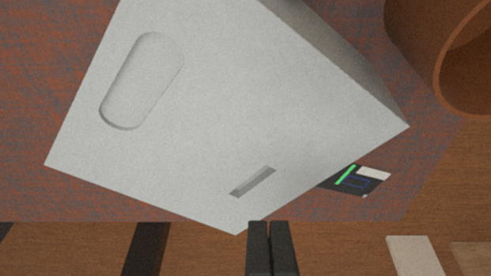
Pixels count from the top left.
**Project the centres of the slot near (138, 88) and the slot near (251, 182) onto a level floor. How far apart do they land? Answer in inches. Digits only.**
4.4

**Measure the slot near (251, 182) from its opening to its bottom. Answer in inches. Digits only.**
0.3

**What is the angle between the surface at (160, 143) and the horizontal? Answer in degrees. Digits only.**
0

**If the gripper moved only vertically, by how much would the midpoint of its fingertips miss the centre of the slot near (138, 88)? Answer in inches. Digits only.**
3.0

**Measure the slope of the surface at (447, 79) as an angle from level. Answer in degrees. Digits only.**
90

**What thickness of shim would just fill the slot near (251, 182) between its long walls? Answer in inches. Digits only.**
0.4

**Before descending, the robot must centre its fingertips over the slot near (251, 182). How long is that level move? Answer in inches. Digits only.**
2.5

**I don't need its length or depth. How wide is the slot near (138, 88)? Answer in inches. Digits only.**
1.0

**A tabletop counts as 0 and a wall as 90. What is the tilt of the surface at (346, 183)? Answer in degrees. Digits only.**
0

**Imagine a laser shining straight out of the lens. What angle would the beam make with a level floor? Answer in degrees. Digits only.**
45

